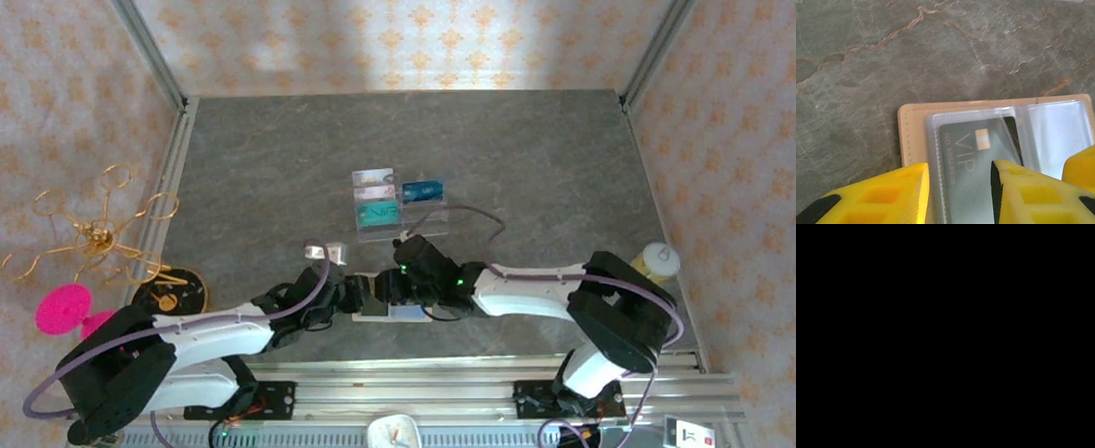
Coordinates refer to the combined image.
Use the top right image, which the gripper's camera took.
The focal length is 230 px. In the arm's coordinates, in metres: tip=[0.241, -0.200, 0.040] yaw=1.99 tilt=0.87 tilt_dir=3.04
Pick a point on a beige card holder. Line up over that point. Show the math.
Beige card holder: at (910, 129)
Going straight down, the gripper lands at: (931, 168)
Gap right in the image ≈ -0.011 m
Gap up in the image ≈ 0.019 m
Image right, in the arm's axes = (cos(yaw), sin(yaw)) = (cos(1.99), sin(1.99)) = (-0.407, 0.913)
Image up, in the arm's axes = (-sin(yaw), cos(yaw)) = (-0.913, -0.407)
Move = gap right × image right + gap up × image up = -0.011 × (-0.407, 0.913) + 0.019 × (-0.913, -0.407) = (-0.013, -0.018) m
New position = tip + move = (0.241, -0.200) + (-0.013, -0.018) = (0.228, -0.218) m
Length of the move = √((-0.013)² + (-0.018)²) = 0.022 m
Lined up already (within 0.02 m)? 0.022 ≥ 0.02, so no
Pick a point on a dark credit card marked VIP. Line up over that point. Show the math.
Dark credit card marked VIP: at (965, 151)
Going straight down, the gripper lands at: (931, 168)
Gap right in the image ≈ 0.020 m
Gap up in the image ≈ 0.008 m
Image right, in the arm's axes = (cos(yaw), sin(yaw)) = (cos(1.99), sin(1.99)) = (-0.407, 0.913)
Image up, in the arm's axes = (-sin(yaw), cos(yaw)) = (-0.913, -0.407)
Move = gap right × image right + gap up × image up = 0.020 × (-0.407, 0.913) + 0.008 × (-0.913, -0.407) = (-0.015, 0.015) m
New position = tip + move = (0.241, -0.200) + (-0.015, 0.015) = (0.226, -0.185) m
Length of the move = √((-0.015)² + 0.015²) = 0.021 m
Lined up already (within 0.02 m)? 0.021 ≥ 0.02, so no
